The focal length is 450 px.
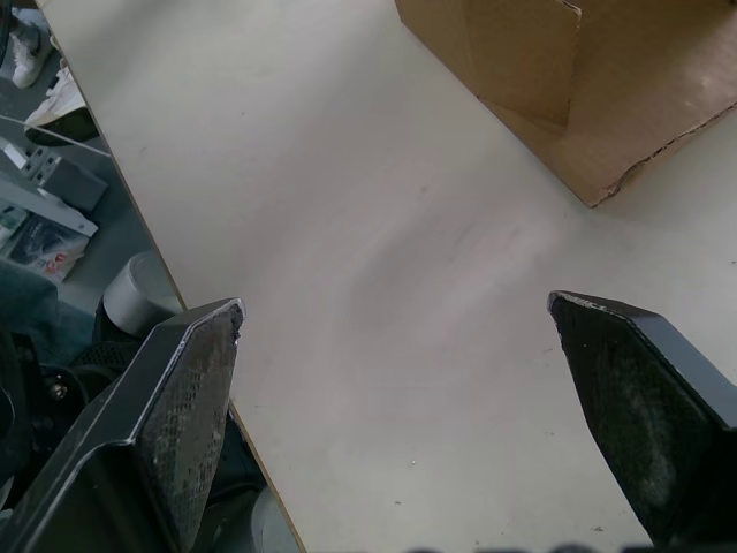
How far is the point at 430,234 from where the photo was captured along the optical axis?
0.157 meters

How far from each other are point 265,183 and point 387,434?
11.4cm

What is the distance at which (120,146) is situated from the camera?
232 mm

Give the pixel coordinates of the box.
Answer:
(576, 82)

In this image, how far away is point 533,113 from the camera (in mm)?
152

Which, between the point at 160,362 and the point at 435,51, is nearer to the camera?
the point at 160,362

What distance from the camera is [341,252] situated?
166 millimetres

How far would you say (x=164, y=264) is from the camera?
194mm

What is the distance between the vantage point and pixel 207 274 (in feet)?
0.588

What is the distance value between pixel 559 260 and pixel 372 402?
0.071m

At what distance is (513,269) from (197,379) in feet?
0.330

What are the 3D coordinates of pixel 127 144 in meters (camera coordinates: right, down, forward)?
(-0.124, -0.066, 0.230)

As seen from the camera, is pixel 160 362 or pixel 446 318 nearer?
pixel 160 362

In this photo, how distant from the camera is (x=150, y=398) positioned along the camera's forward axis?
0.202ft

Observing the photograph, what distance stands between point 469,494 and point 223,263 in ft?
0.399

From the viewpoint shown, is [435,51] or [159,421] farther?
[435,51]

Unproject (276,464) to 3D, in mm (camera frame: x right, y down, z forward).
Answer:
(-29, 60, 141)

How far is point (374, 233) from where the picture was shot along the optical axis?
165 millimetres
